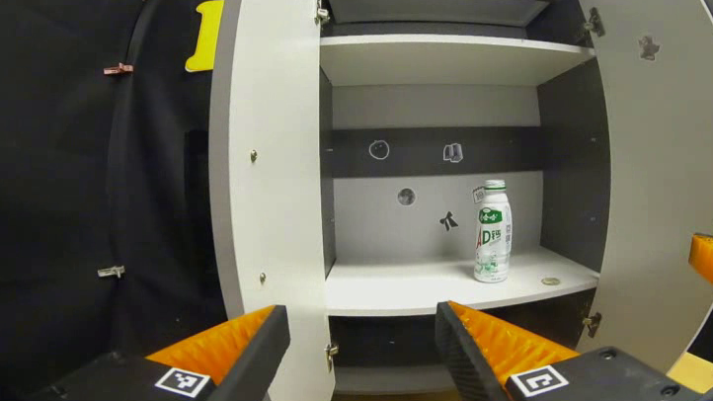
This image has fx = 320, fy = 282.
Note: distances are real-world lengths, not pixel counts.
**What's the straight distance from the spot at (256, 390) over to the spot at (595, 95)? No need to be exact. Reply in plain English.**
The real-world distance between the spot at (256, 390) and the spot at (595, 95) is approximately 65 centimetres.

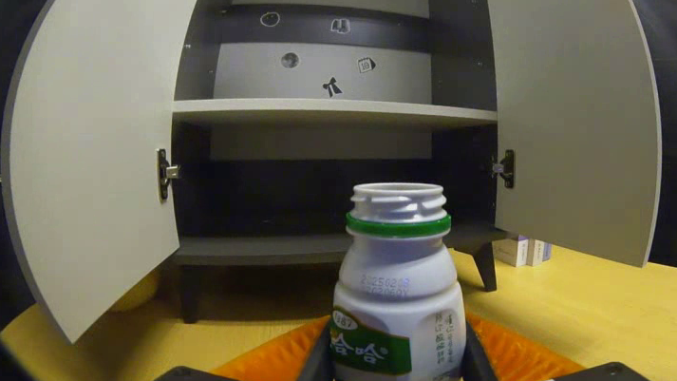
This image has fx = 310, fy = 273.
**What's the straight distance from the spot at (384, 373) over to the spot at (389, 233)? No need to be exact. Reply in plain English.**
The real-world distance between the spot at (384, 373) and the spot at (389, 233) is approximately 7 centimetres.

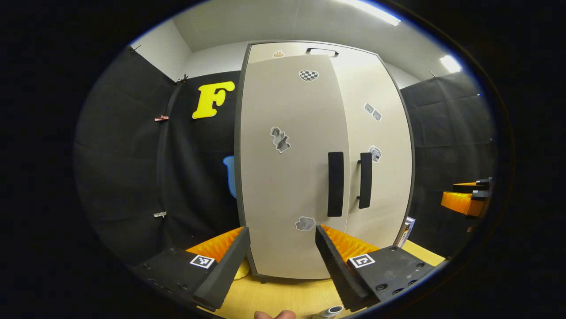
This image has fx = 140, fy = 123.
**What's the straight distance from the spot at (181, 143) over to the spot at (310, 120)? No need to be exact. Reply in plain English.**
The real-world distance between the spot at (181, 143) and the spot at (310, 120) is approximately 84 centimetres.

